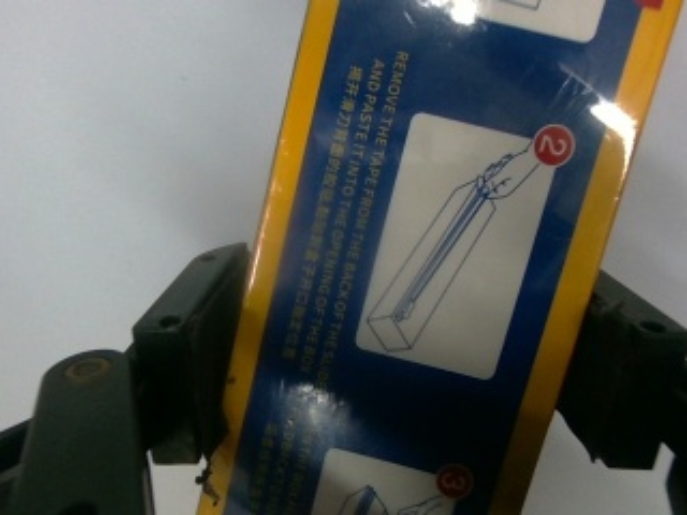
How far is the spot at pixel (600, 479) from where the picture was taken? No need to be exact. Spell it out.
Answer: thirteen centimetres
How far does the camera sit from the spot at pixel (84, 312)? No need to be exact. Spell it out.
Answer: thirteen centimetres
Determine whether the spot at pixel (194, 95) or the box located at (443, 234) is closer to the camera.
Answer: the box located at (443, 234)
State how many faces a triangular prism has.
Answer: Five
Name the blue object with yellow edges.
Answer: A printed box
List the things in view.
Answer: Box, black gripper jaws, pale surface
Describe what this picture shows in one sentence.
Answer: A black gripper holds a blue box with yellow edges, printed with numbered instruction drawings and text in English and Chinese, against a plain pale background.
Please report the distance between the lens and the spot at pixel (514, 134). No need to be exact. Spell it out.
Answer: seven centimetres
